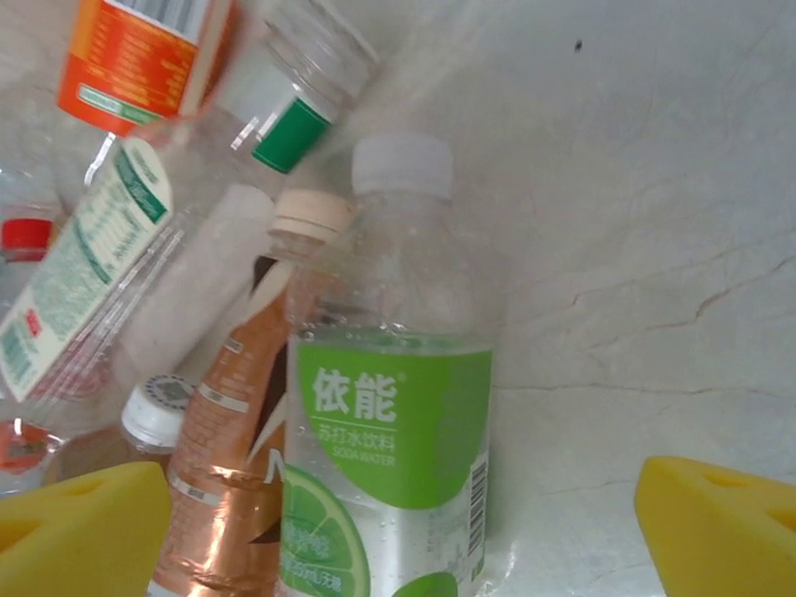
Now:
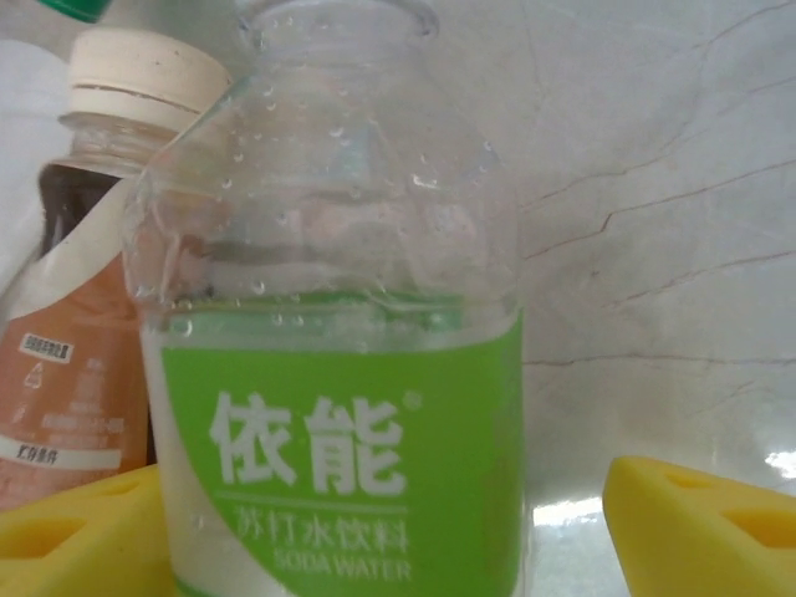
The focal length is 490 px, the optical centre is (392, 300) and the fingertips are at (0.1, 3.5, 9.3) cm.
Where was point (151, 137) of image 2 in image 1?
[311, 244]
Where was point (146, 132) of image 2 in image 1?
[309, 241]
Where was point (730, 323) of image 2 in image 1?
[653, 366]
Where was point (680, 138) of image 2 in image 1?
[619, 250]
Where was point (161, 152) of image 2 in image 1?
[314, 252]
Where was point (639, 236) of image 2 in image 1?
[595, 308]
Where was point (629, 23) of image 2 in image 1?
[587, 184]
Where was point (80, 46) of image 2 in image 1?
[284, 196]
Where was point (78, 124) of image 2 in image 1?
[277, 235]
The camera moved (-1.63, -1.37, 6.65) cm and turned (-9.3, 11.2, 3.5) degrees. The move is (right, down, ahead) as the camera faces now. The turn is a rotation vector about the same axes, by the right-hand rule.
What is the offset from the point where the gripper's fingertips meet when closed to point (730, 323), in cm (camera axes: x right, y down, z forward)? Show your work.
Match in image 1: (653, 366)
Lens distortion: small
Corrected for the turn = (653, 366) rotated by (9.3, -11.2, -3.5) degrees = (540, 272)
Shift in x = 540 - 730 = -190 px
Pixels from centre = 540 - 392 = 148 px
Depth = (focal length * move right - pixels from centre * move ahead) / shift = (490 * (-1.63) - 148 * 6.65) / (-190) = (-798.7 - 984.2) / (-190) = -1782.9 / (-190) = 9.4 cm
Right of the camera = (x - centre x) * depth / focal length = (730 - 392) * 9.4 / 490 = 6.5 cm
Down from the camera = (y - centre y) * depth / focal length = (323 - 300) * 9.4 / 490 = 0.4 cm
From the fingertips = (right, down, depth) - fingertips = (6.5, 0.4, 9.4) - (0.1, 3.5, 9.3) = (6.4, -3.1, 0.1) cm
Would the fingertips close on that exact spot? no
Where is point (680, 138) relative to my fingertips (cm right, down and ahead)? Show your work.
Match in image 1: (619, 250)
Lens distortion: small
Corrected for the turn = (619, 250) rotated by (9.3, -11.2, -3.5) degrees = (510, 163)
Shift in x = 510 - 680 = -170 px
Pixels from centre = 510 - 392 = 118 px
Depth = (focal length * move right - pixels from centre * move ahead) / shift = (490 * (-1.63) - 118 * 6.65) / (-170) = (-798.7 - 784.7) / (-170) = -1583.4 / (-170) = 9.3 cm
Right of the camera = (x - centre x) * depth / focal length = (680 - 392) * 9.3 / 490 = 5.5 cm
Down from the camera = (y - centre y) * depth / focal length = (138 - 300) * 9.3 / 490 = -3.1 cm
From the fingertips = (right, down, depth) - fingertips = (5.5, -3.1, 9.3) - (0.1, 3.5, 9.3) = (5.4, -6.6, 0.0) cm
Would the fingertips close on that exact spot? no
